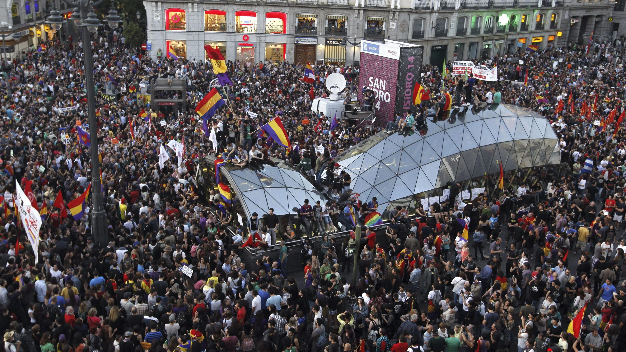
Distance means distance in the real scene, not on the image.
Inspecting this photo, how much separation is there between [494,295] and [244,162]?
308 inches

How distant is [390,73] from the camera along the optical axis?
80.3 feet

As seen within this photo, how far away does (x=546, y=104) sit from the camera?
28594mm

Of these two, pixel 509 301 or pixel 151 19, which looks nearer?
pixel 509 301

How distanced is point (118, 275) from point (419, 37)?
135 feet

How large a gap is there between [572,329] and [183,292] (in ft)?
24.7

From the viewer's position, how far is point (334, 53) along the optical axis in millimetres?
48250

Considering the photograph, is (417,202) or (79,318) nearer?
(79,318)

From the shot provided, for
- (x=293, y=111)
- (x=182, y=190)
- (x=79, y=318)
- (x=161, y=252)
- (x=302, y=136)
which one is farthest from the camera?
(x=293, y=111)

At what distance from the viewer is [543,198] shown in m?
18.9

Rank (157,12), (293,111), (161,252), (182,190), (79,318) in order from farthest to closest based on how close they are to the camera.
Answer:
(157,12) → (293,111) → (182,190) → (161,252) → (79,318)

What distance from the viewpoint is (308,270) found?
40.3ft

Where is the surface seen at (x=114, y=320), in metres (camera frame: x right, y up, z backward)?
(-3.57, -2.61, -10.14)

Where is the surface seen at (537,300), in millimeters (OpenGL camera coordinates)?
(4816, -2662, -12047)

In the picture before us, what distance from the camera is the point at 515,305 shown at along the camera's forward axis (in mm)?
11609

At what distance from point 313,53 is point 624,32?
40.1 metres

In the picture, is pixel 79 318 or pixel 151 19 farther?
pixel 151 19

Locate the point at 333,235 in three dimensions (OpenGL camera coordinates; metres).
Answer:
(0.56, -1.58, -15.01)

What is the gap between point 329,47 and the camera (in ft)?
157

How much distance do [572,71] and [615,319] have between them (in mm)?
34784

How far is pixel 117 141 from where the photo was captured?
20578 mm

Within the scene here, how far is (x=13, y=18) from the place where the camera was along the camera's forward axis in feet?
167

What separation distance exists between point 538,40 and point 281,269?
2147 inches
